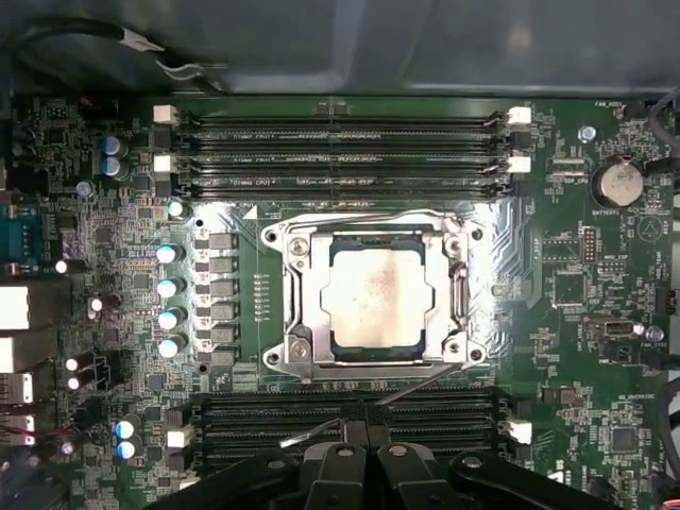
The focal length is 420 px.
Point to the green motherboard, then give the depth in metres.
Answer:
(595, 320), 0.200 metres

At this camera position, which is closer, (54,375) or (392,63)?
(392,63)

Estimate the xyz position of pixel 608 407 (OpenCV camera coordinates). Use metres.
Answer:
(0.132, 0.072, 0.204)

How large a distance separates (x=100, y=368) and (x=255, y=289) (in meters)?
0.07

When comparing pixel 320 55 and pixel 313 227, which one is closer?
pixel 320 55

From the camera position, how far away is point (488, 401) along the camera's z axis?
0.20 meters

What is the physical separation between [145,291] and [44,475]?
96mm

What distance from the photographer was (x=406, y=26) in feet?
0.44

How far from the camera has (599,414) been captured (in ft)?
0.67

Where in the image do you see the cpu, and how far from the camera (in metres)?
[377, 292], 0.188 metres

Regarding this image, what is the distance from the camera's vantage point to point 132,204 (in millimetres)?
190

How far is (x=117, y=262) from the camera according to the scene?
191 mm

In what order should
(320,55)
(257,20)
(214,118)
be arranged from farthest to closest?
(214,118) → (320,55) → (257,20)

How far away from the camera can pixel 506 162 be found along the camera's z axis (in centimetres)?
18.2

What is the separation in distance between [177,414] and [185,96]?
13.9 cm

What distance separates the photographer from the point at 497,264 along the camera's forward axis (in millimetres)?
198

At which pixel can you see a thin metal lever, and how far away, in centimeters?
[414,388], 19.7 centimeters

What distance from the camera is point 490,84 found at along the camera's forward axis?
0.604ft

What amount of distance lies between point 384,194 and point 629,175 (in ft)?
0.38

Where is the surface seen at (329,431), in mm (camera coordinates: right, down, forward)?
(-5, 79, 193)

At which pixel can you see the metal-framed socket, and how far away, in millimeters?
(289, 308), 191 millimeters
